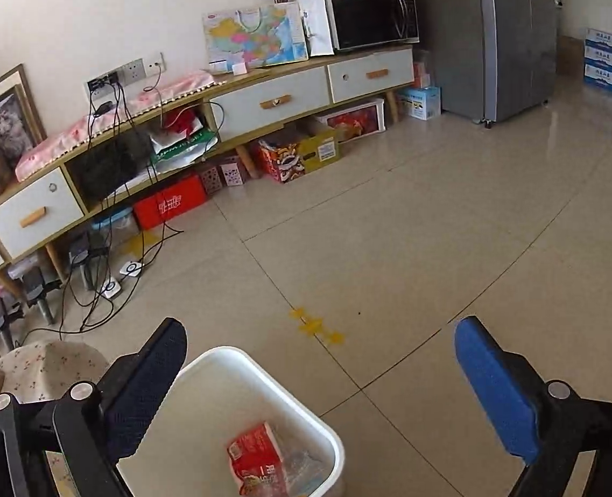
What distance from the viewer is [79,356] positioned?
17.77 inches

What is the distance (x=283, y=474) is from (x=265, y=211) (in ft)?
2.73

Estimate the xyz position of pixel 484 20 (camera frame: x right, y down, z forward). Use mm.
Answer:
(748, -959, 1004)

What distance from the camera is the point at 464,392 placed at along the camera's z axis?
1.696ft

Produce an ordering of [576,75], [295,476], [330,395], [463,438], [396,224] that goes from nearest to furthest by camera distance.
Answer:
[295,476] → [463,438] → [330,395] → [396,224] → [576,75]

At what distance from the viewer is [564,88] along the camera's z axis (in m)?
1.74

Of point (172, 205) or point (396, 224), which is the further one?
point (172, 205)

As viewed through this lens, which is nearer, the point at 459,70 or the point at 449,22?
the point at 449,22

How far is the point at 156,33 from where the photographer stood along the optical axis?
1.01 m

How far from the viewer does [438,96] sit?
145.6 cm

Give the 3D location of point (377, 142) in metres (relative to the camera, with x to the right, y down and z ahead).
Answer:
(0.306, -0.458, 1.364)

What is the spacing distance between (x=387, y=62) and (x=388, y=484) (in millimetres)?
1472

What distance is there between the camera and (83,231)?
3.332 feet

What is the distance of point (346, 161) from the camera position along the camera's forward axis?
1.27 meters

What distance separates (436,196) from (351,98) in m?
0.59

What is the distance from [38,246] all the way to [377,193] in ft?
3.99

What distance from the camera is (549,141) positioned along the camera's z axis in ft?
3.75

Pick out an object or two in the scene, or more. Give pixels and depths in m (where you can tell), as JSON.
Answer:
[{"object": "bin", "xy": [262, 366]}, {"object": "red wrapper", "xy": [255, 463], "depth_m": 0.446}]
